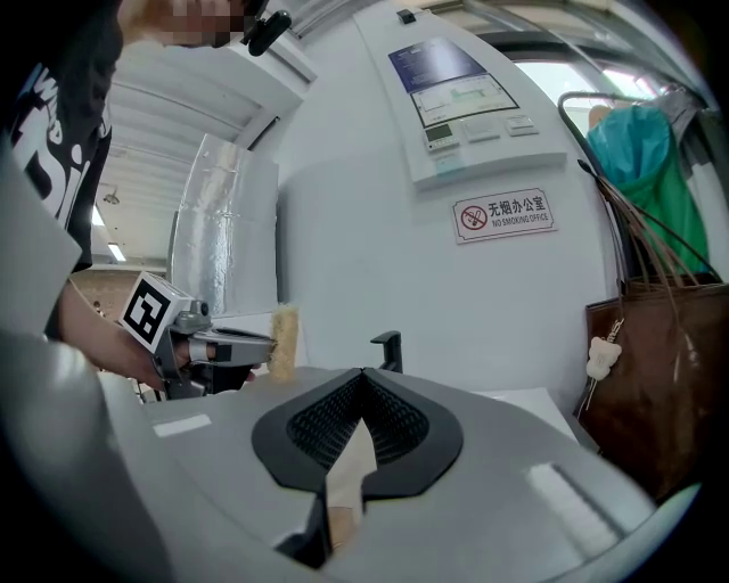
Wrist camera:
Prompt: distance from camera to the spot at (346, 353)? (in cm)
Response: Approximately 53.2 cm.

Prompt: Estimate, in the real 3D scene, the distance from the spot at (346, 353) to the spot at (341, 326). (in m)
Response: Straight line: 0.091 m.

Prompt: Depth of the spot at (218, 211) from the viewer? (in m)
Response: Approximately 0.443 m.

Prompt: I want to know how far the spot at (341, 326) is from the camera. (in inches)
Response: The depth is 21.5 in.

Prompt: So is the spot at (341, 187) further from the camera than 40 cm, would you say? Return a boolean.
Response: True

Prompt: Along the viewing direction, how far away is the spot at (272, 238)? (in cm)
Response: Depth: 63.1 cm.

